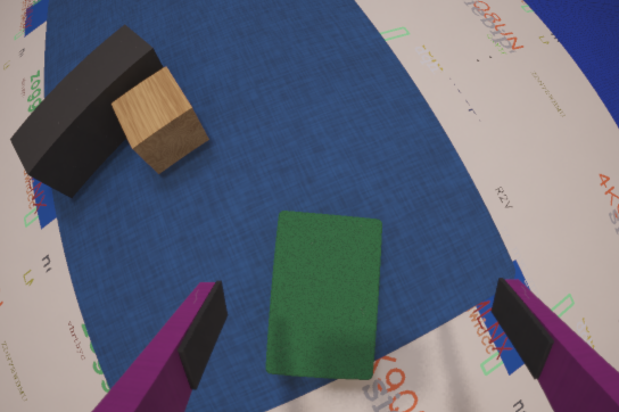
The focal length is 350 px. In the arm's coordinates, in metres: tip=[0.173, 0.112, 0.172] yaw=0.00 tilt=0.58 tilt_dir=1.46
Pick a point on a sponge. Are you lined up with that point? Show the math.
Sponge: pixel (324, 296)
Spot straight below the gripper: (338, 302)
Error right in the picture ≈ -0.008 m
Error up in the picture ≈ 0.004 m
Picture right, in the arm's axes = (cos(yaw), sin(yaw)) = (cos(0.00), sin(0.00)) = (1.000, 0.000)
Picture up, in the arm's axes = (-sin(yaw), cos(yaw)) = (0.000, 1.000)
Move = error right × picture right + error up × picture up = -0.008 × (1.000, 0.000) + 0.004 × (0.000, 1.000) = (-0.008, 0.004) m
Target = tip + move = (0.173, 0.112) + (-0.008, 0.004) = (0.165, 0.116) m
Distance to move = √((-0.008)² + 0.004²) = 0.009 m
Lined up (within 0.02 m)? 0.009 < 0.02, so yes
